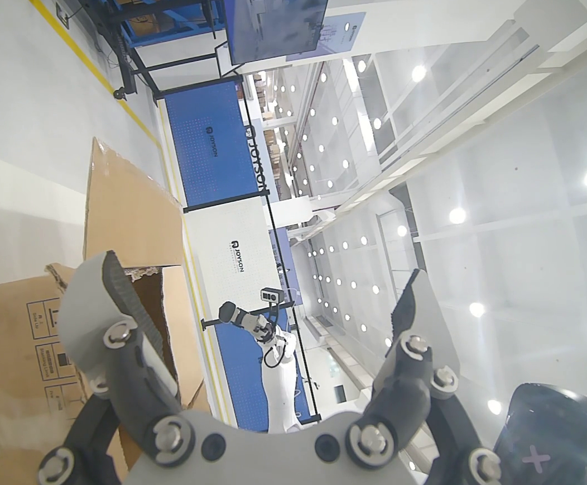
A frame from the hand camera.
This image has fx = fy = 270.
**Question:** Checking: how far is the point at (x=142, y=57) from my camera right now?
**Answer:** 9.0 feet

**Question:** How much more remote from the camera is the point at (x=15, y=243) than the point at (x=112, y=481)?
**Answer:** 0.8 feet

**Question:** What's the length of the vector from the point at (x=306, y=73) to the point at (x=112, y=481)?
**Answer:** 22.2 feet

**Question:** Which is more close to camera, the point at (x=306, y=73) or the point at (x=96, y=180)?
**Answer:** The point at (x=96, y=180)

**Question:** Distance of the point at (x=142, y=57) relative to the point at (x=455, y=214)?
**Answer:** 15.5 feet

**Question:** At what distance from the camera does the point at (x=455, y=214) appear?
**Answer:** 14.3 feet

**Question:** So how far away from us is the point at (x=524, y=197) in this picture?
**Answer:** 11.9 feet

